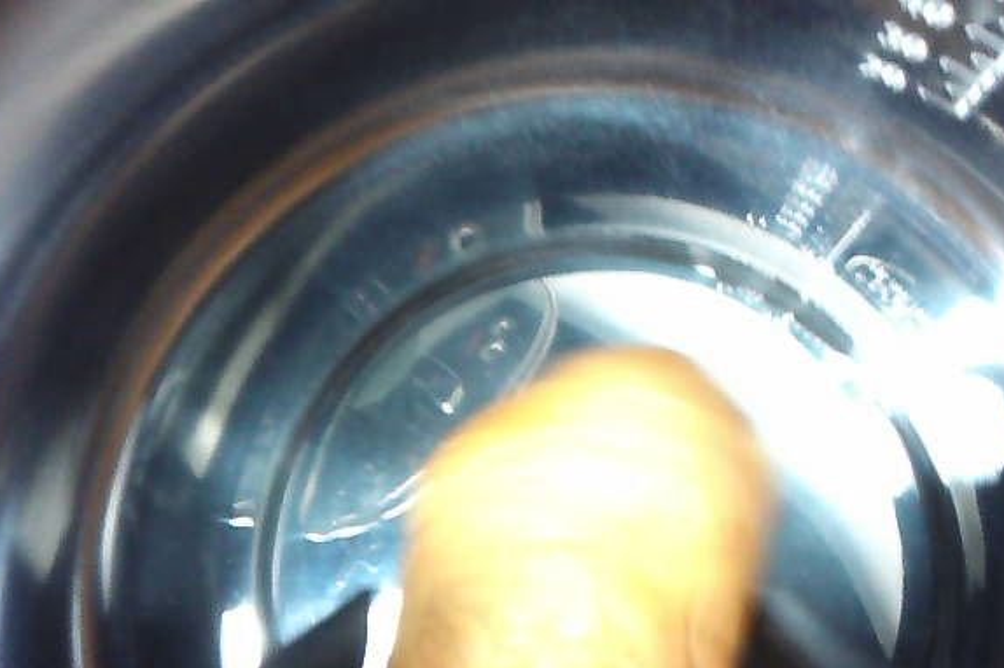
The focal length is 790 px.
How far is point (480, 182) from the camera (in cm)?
15.5
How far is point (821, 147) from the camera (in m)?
0.142
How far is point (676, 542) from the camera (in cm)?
9.7
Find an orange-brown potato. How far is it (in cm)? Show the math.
Pixel: (590, 520)
Edge pixels: (405, 575), (743, 630)
Size in pixels = sqrt((743 - 405)^2 + (630 - 575)^2) = 342 px
Actual size ≈ 4.3 cm
Depth = focal length * actual size / size in pixels = 790 * 4.3 / 342 = 9.9 cm
